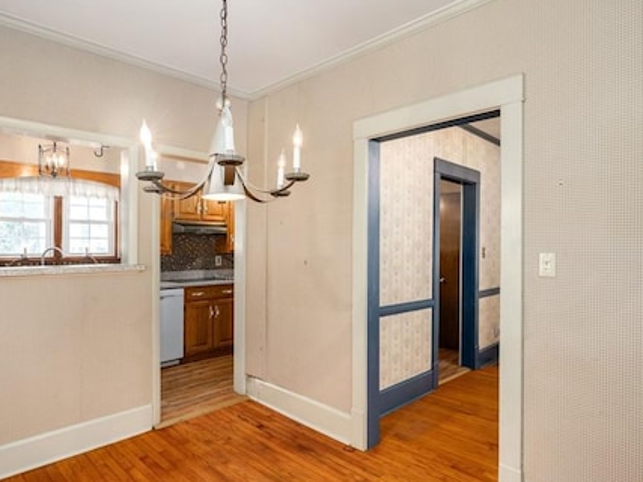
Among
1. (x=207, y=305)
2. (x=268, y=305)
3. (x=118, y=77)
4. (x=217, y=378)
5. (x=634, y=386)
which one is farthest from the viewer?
(x=207, y=305)

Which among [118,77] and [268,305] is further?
[268,305]

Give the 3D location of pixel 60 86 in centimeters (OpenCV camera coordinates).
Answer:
(-179, -106, 261)

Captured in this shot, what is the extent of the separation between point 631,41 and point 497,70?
0.57m

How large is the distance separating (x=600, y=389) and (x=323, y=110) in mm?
2462

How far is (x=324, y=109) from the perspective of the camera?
3151mm

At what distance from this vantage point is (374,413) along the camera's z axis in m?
2.92

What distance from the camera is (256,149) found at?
3723mm

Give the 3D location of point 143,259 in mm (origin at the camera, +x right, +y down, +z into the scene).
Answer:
(-1397, 147, 3015)

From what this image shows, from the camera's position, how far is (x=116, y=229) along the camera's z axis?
5.33 m

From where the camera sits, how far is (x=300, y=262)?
11.0ft

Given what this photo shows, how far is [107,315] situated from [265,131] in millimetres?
2054

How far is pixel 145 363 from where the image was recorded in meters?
3.03

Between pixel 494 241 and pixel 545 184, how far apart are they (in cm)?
337

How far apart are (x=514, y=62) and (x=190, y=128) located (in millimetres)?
2409

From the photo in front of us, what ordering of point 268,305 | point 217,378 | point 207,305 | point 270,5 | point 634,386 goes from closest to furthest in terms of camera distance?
1. point 634,386
2. point 270,5
3. point 268,305
4. point 217,378
5. point 207,305

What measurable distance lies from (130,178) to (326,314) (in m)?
1.83

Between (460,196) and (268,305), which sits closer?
(268,305)

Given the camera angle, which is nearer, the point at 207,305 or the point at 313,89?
the point at 313,89

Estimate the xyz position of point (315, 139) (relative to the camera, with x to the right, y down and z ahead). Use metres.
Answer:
(-0.06, -0.81, 3.20)

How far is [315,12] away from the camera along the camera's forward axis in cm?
241

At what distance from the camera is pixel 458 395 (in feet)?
13.0

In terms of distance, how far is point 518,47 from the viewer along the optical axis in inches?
87.3
